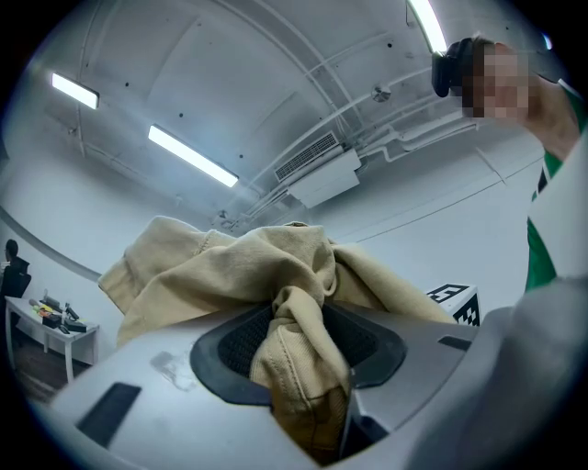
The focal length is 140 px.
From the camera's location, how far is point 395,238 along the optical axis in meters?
1.38

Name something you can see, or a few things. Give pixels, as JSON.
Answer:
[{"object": "white ceiling", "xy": [230, 92]}]

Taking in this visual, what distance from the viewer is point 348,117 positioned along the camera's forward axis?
4.688 feet

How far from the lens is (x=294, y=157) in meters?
1.55

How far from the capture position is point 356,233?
1735 mm

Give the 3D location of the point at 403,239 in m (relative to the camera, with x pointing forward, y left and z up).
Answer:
(1.309, -1.175, -0.046)

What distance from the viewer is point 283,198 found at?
2.59 meters

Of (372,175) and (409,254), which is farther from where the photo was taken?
(372,175)

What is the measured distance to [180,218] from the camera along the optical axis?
7.032 ft

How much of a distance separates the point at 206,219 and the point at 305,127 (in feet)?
8.20

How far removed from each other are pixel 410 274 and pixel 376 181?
4.381ft

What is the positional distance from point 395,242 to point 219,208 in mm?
2988

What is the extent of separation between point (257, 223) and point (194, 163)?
1.87m

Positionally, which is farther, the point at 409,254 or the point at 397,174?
the point at 397,174

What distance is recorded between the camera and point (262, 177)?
2.16 m

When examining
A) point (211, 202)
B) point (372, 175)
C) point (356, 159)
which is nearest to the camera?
point (356, 159)

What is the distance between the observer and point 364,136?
1.39 meters

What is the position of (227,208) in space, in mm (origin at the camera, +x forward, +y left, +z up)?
(2518, 1347, 509)
